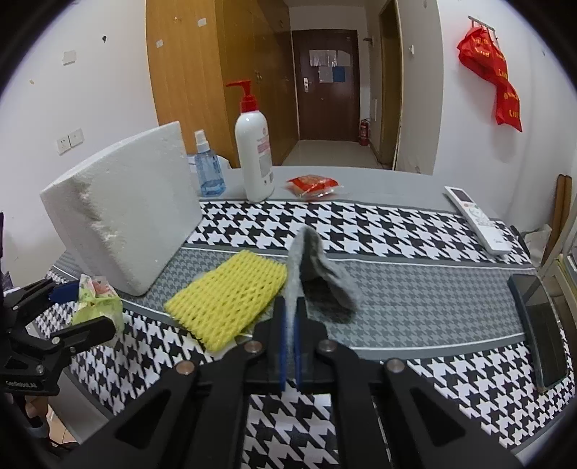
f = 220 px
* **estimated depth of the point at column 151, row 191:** 21.3 cm
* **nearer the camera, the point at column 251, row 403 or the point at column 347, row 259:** the point at column 251, row 403
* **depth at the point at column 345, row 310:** 19.0 cm
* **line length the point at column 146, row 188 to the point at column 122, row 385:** 20.8 cm
